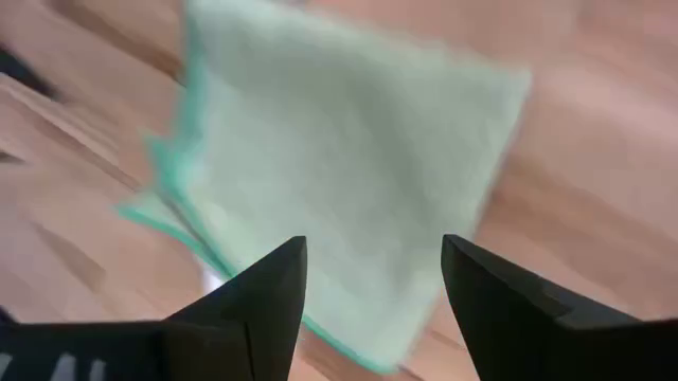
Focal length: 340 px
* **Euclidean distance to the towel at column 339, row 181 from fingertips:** 11 cm.
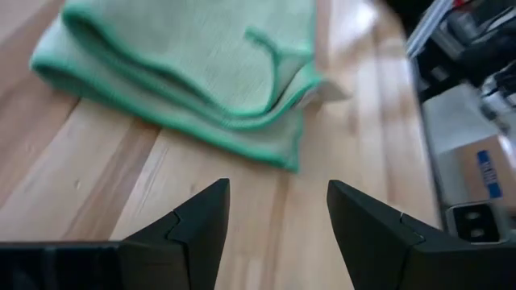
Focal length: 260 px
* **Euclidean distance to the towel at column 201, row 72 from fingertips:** 12 cm.
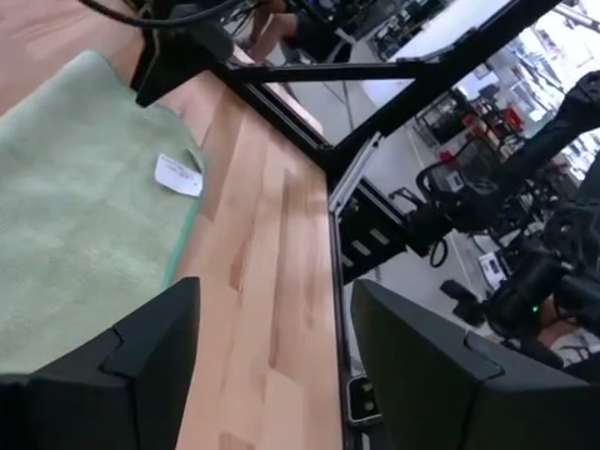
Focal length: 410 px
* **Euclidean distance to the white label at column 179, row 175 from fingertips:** 34 cm.
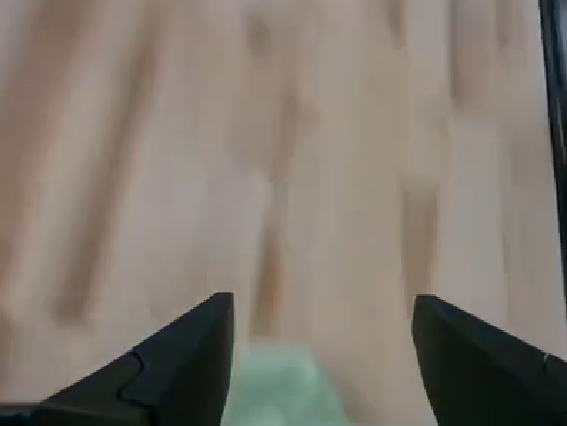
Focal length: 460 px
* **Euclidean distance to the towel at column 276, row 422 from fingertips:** 18 cm.
